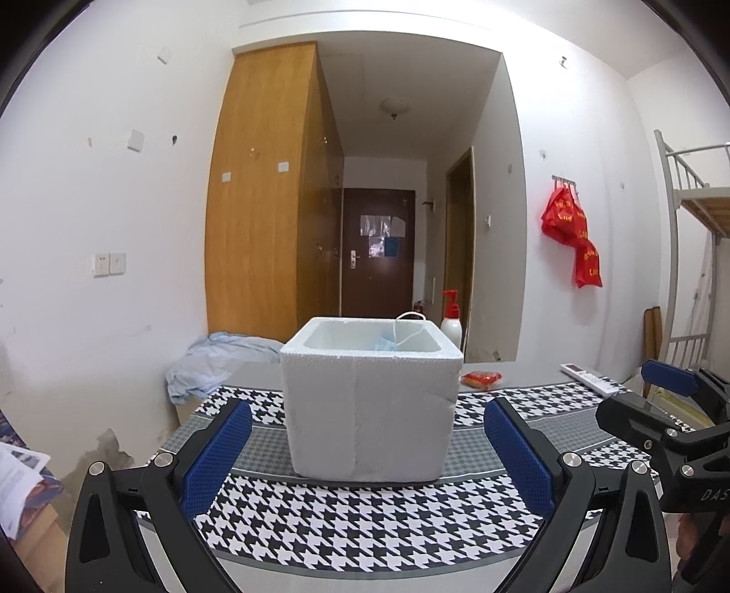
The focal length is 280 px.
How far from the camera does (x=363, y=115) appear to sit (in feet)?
7.91

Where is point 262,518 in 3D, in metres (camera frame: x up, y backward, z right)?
(-0.206, -0.219, -0.107)

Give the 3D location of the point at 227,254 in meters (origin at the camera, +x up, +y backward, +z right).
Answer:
(0.365, -1.458, -0.806)

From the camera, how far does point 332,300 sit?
326.0cm

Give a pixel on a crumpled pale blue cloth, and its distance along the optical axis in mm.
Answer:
[219,365], 1193 mm

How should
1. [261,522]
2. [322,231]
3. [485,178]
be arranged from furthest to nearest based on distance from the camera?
[322,231] → [485,178] → [261,522]

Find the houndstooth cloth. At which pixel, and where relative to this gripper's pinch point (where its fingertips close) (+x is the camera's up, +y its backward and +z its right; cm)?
[347, 525], offset (-17.2, -9.3, -1.9)

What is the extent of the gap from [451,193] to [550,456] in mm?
3085

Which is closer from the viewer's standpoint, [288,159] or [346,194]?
[288,159]

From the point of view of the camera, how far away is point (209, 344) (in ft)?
4.64

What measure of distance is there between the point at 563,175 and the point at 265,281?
6.273 feet

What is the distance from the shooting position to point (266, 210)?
141.3 centimetres

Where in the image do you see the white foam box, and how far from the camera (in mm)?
(370,402), 263 mm

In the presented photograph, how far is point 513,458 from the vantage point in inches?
3.18

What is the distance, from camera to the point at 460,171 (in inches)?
93.28

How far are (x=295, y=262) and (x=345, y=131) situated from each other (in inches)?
92.55

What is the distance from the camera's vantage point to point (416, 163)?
12.148ft

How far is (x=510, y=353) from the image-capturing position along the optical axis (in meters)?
1.55

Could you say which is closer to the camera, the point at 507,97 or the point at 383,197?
the point at 507,97

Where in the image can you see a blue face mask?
(387,345)

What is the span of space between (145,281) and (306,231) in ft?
3.40
